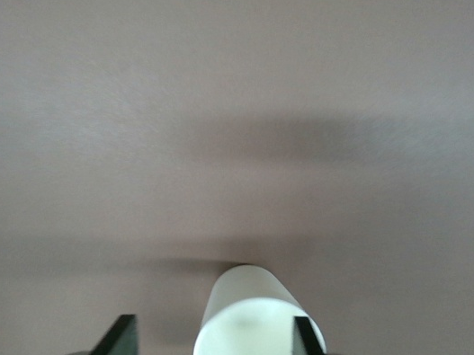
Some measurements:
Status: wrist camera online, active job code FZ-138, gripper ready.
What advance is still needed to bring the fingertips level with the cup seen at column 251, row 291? ~1.8 in
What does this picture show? A pale, whitish cup sits on a plain brownish-grey surface, with the dark tips of a gripper at the bottom edge.
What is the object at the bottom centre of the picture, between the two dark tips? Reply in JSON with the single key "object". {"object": "cup"}
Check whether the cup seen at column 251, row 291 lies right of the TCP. Yes
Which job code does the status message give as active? The active job code is FZ-138.
